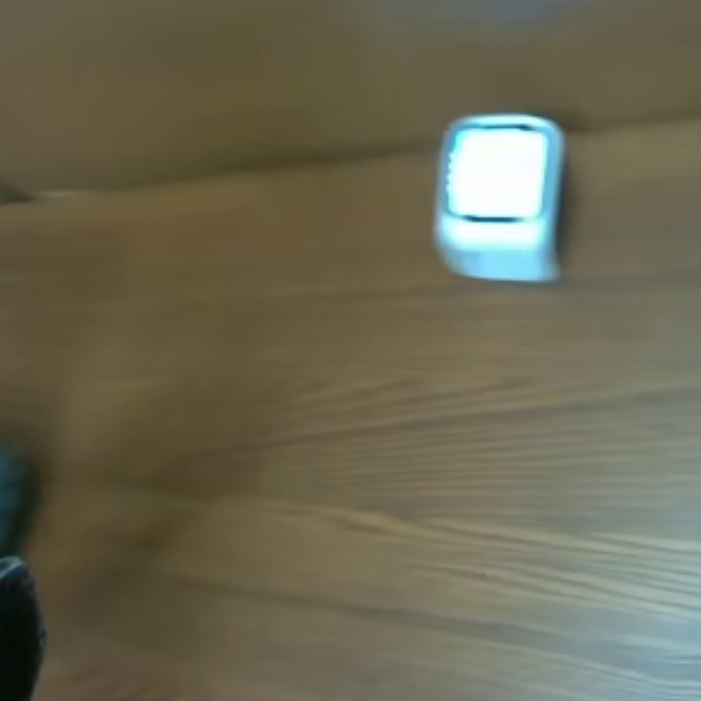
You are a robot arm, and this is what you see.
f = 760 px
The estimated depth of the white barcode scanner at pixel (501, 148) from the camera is 64.4 centimeters.
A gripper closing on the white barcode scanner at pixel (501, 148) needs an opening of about 10.1 centimeters.
